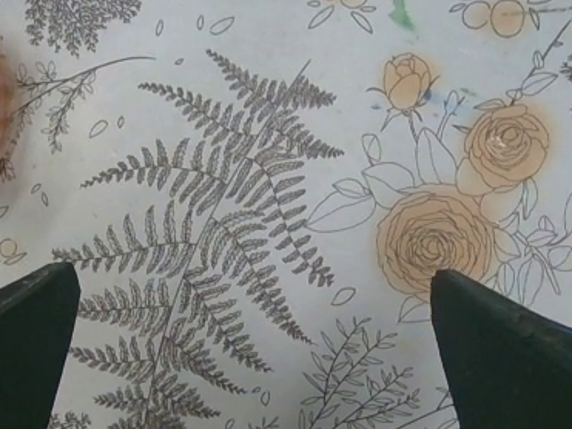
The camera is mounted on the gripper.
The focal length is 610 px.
Operator: How far off is point [407, 127] from point [339, 184] (centimetres)? Reply in plain English.
Robot: My estimate is 3.0 cm.
Operator: How distant is point [546, 8] from point [569, 23] (centimetres)? Reply in plain English.
Robot: Somewhere around 0.9 cm.
Operator: Could you estimate how far point [407, 127] is from the camera (centimetres)? Reply in plain English.
Robot: Estimated at 20.9 cm.
Operator: I'd like to know the distance between point [258, 320] and point [323, 392]. Use centimetres. Reply in plain English.
Robot: Looks like 3.4 cm.
Operator: How far into the scene is point [258, 320], counting from the camera (centimetres)? Reply in plain English.
Robot: Around 21.7 cm.
Operator: Depth of point [569, 23] from the viewer (centimetres)? Reply in plain English.
Robot: I'd say 20.2 cm.
Operator: What depth would a depth sensor at the camera report for point [94, 79] (centimetres)? Reply in plain English.
Robot: About 22.3 cm.
